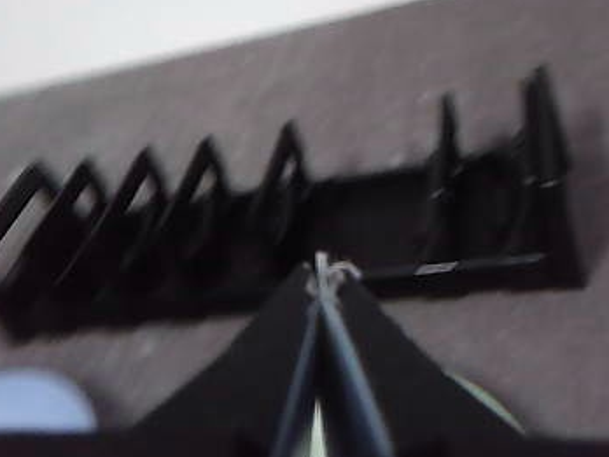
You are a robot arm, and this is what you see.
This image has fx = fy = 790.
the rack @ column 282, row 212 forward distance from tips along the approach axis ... 37.3 cm
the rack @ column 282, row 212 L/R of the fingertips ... left
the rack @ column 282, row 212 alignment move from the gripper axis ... 3.1 cm left; 17.8 cm down
